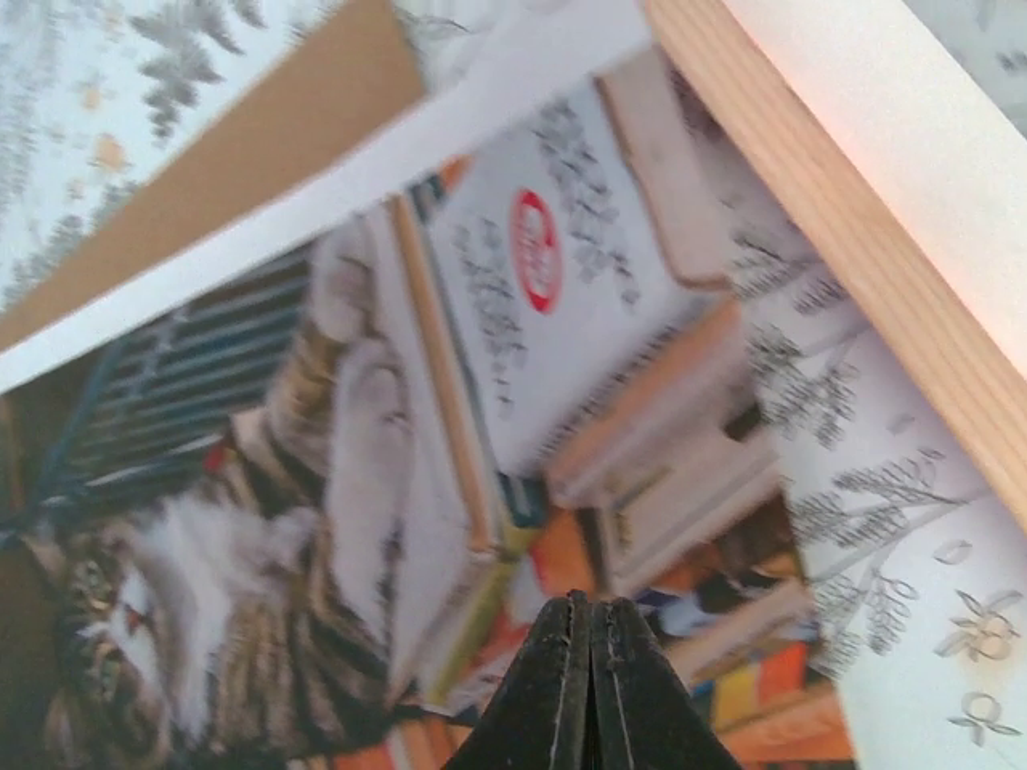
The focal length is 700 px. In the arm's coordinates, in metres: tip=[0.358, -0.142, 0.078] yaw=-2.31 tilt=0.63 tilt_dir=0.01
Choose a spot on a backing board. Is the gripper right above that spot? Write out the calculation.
Backing board: pixel (263, 145)
Spot straight below the gripper: (723, 541)
Offset right in the picture ≈ -0.151 m
Offset up in the picture ≈ 0.115 m
Picture right, in the arm's axes = (cos(yaw), sin(yaw)) = (cos(-2.31), sin(-2.31)) = (-0.674, -0.739)
Picture up, in the arm's axes = (-sin(yaw), cos(yaw)) = (0.739, -0.674)
Move = offset right * picture right + offset up * picture up = -0.151 * (-0.674, -0.739) + 0.115 * (0.739, -0.674) = (0.187, 0.034) m
New position = tip + move = (0.358, -0.142) + (0.187, 0.034) = (0.545, -0.108) m
Length of the move = sqrt(0.187^2 + 0.034^2) = 0.190 m
Lined up (within 0.02 m)? 0.190 >= 0.02, so no
